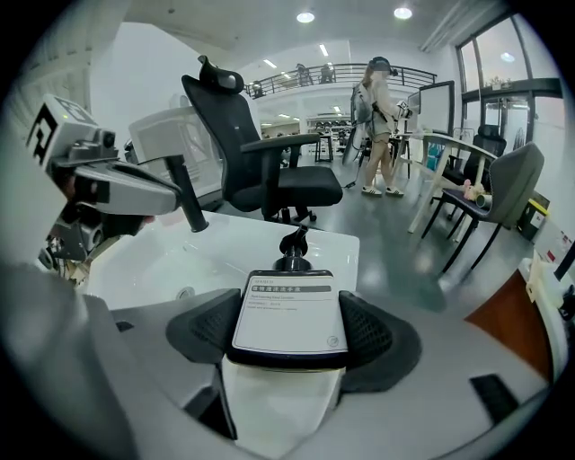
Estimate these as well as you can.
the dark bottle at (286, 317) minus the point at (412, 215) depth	-977 mm.
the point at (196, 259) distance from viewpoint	226 mm.
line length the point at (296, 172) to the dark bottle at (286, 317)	753 mm.
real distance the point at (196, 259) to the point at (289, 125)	6081 mm.
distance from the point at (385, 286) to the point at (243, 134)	1091 mm.
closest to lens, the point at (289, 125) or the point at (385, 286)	The point at (385, 286).
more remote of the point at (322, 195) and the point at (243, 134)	The point at (243, 134).
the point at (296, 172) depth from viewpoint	733 mm.
